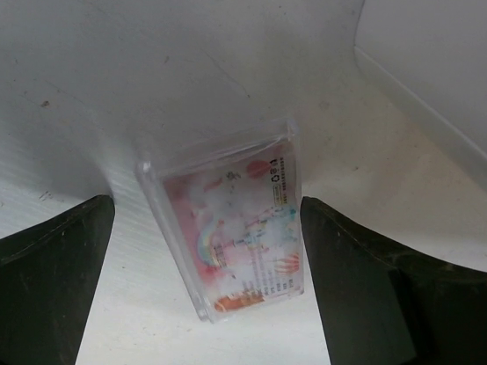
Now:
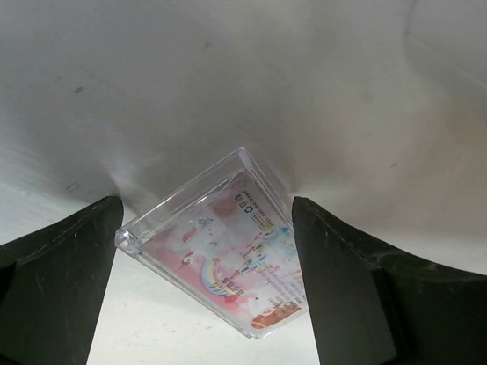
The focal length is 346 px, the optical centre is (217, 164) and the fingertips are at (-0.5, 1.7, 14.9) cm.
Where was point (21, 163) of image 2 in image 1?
out of view
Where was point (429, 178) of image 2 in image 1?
[390, 180]
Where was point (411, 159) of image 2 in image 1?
[372, 162]
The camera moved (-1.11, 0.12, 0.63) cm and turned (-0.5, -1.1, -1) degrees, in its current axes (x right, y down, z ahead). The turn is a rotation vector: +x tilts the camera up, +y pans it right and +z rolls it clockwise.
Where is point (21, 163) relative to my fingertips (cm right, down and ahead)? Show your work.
Same point in image 1: out of view, so can't triangulate
Depth: about 13.3 cm
Right of the camera = (x - centre x) * depth / focal length = (21 - 217) * 13.3 / 346 = -7.5 cm
Down from the camera = (y - centre y) * depth / focal length = (163 - 164) * 13.3 / 346 = 0.0 cm
Offset = (right, down, depth) - fingertips = (-7.5, 0.0, 13.3) - (-0.5, 1.7, 14.9) = (-7.0, -1.7, -1.6) cm
Between the fingers? no
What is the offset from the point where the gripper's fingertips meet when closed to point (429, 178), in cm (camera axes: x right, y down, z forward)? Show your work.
Same point in image 1: (390, 180)
Lens distortion: small
Corrected for the turn = (390, 180) rotated by (0.5, 1.1, 1) degrees = (398, 180)
Shift in x = 398 - 429 = -31 px
Pixels from centre = 398 - 217 = 181 px
Depth = (focal length * move right - pixels from centre * move ahead) / shift = (346 * (-1.11) - 181 * 0.63) / (-31) = (-384.06 - 114.03) / (-31) = -498.09 / (-31) = 16.1 cm
Right of the camera = (x - centre x) * depth / focal length = (429 - 217) * 16.1 / 346 = 9.9 cm
Down from the camera = (y - centre y) * depth / focal length = (178 - 164) * 16.1 / 346 = 0.7 cm
Offset = (right, down, depth) - fingertips = (9.9, 0.7, 16.1) - (-0.5, 1.7, 14.9) = (10.4, -1.0, 1.2) cm
Between the fingers? no
